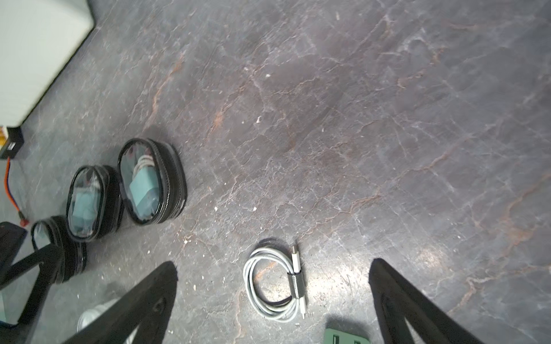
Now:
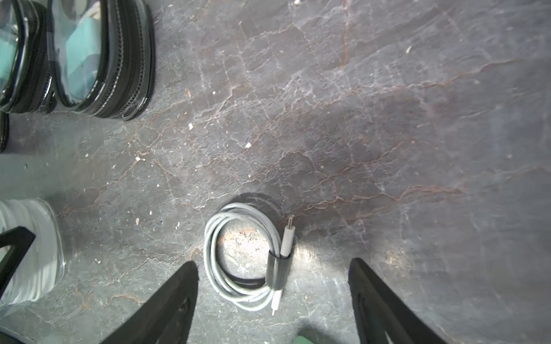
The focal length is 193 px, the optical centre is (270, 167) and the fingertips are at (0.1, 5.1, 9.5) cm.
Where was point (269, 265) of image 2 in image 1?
[289, 282]
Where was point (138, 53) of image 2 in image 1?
[175, 177]
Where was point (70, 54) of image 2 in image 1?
[135, 192]
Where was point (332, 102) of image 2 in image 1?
[294, 168]
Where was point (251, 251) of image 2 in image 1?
[277, 278]
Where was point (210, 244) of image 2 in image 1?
[249, 284]
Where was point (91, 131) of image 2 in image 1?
[149, 234]
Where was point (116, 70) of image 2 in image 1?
[167, 191]
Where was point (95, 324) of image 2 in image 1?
out of view
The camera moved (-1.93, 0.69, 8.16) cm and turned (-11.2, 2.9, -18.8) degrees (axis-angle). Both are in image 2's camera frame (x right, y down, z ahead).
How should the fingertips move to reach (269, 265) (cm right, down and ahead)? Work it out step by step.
Same point in image 1: (289, 282)
Lens distortion: small, but non-square pixels can throw off triangulation
Depth: about 13.0 cm
Right of the camera: about -0.1 cm
Down from the camera: about 6.2 cm
Offset = (right, down, depth) - fingertips = (-0.1, 6.2, 13.0) - (0.1, 5.1, 9.5) = (-0.2, 1.1, 3.5) cm
Between the fingers? no
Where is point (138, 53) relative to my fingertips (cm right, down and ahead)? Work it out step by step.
Same point in image 1: (175, 177)
Lens distortion: small, but non-square pixels can throw off triangulation
Depth: about 14.7 cm
Right of the camera: about -10.1 cm
Down from the camera: about -8.1 cm
Offset = (right, down, depth) - fingertips = (-10.1, -8.1, 14.7) - (0.1, 5.1, 9.5) = (-10.2, -13.2, 5.2) cm
Between the fingers? no
